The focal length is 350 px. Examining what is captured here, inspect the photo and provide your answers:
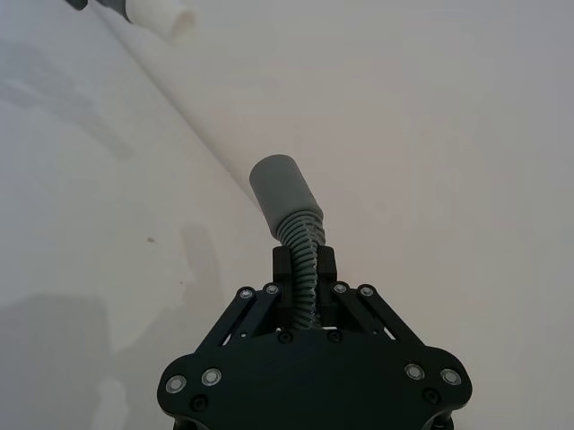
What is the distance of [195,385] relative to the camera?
3.96 inches

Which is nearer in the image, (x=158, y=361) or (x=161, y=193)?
(x=158, y=361)

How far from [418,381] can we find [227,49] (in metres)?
0.453

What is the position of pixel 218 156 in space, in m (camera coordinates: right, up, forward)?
(-0.084, 0.070, 0.423)

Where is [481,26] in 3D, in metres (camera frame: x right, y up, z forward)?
(0.183, 0.180, 0.332)

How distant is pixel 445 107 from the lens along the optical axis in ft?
1.117

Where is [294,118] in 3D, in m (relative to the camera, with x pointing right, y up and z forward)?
(0.007, 0.116, 0.425)

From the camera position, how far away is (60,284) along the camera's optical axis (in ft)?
0.727

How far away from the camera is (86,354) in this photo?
0.685 feet

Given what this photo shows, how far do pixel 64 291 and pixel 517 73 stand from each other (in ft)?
1.336

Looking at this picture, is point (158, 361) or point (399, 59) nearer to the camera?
point (158, 361)

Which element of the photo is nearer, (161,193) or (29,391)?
(29,391)

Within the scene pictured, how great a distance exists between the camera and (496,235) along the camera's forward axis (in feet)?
1.105

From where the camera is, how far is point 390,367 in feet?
0.346

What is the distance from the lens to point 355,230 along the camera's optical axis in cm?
41.2

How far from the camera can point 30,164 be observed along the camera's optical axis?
254 millimetres

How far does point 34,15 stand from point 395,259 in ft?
1.515

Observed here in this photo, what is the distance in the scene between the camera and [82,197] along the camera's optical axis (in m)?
0.263

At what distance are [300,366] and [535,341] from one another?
0.336m

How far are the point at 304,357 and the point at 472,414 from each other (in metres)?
0.376

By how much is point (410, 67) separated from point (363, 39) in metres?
0.059
